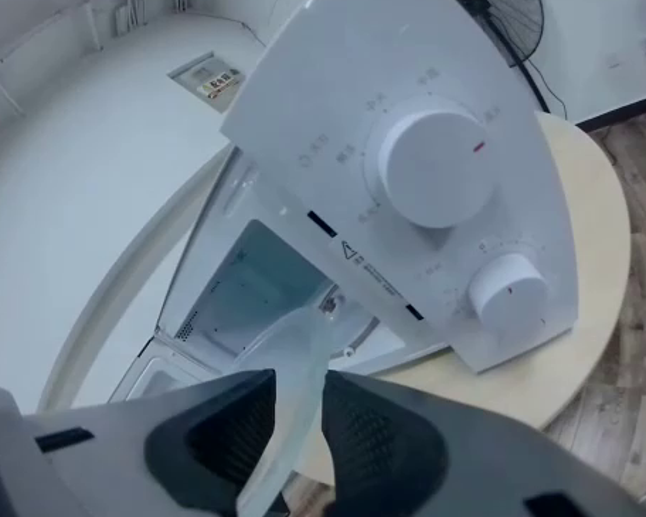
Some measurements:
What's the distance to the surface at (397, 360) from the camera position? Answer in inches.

8.0 in from the camera.

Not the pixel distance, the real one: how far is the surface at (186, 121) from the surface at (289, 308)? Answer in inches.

Somewhere around 53.2 in.

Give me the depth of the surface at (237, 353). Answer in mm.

348 mm or so.

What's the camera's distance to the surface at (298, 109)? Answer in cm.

The camera is 7.0 cm from the surface at (298, 109).

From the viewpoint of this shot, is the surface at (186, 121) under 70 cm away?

Nope

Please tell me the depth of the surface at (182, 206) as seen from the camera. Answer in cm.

I'd say 110.3 cm.

